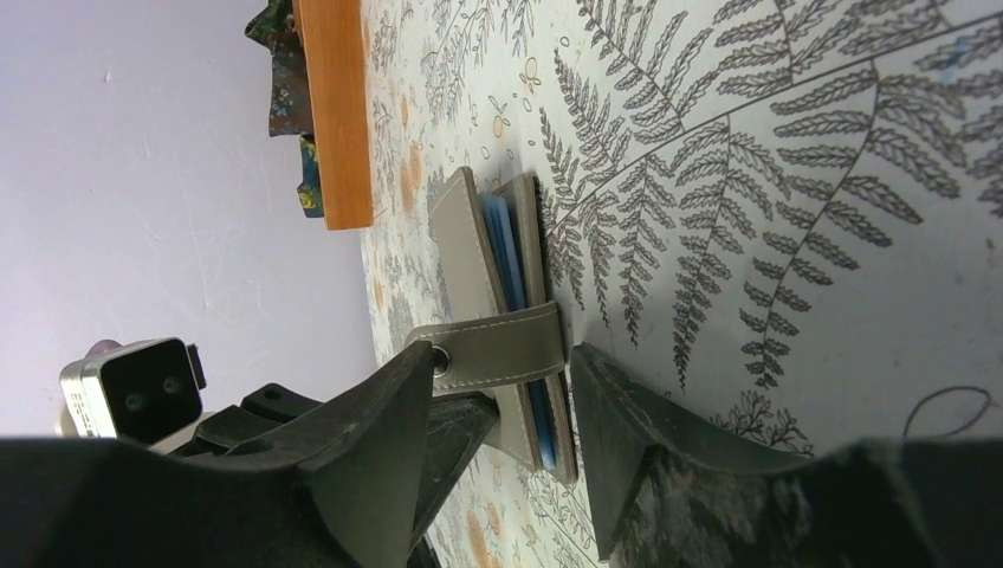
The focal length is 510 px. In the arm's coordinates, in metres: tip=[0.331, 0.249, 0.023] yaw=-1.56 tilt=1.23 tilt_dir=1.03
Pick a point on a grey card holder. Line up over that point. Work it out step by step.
Grey card holder: at (499, 348)
Going straight down, the gripper lands at: (516, 350)
Offset right in the picture ≈ -0.004 m
Offset up in the picture ≈ -0.001 m
Picture right, in the arm's axes = (cos(yaw), sin(yaw)) = (cos(-1.56), sin(-1.56)) = (0.011, -1.000)
Picture up, in the arm's axes = (-sin(yaw), cos(yaw)) = (1.000, 0.011)
Move = offset right * picture right + offset up * picture up = -0.004 * (0.011, -1.000) + (-0.001) * (1.000, 0.011) = (-0.001, 0.004) m
New position = tip + move = (0.331, 0.249) + (-0.001, 0.004) = (0.330, 0.253) m
Distance to move = sqrt((-0.001)^2 + 0.004^2) = 0.004 m
Lined up before moving (within 0.02 m)? 0.004 < 0.02, so yes
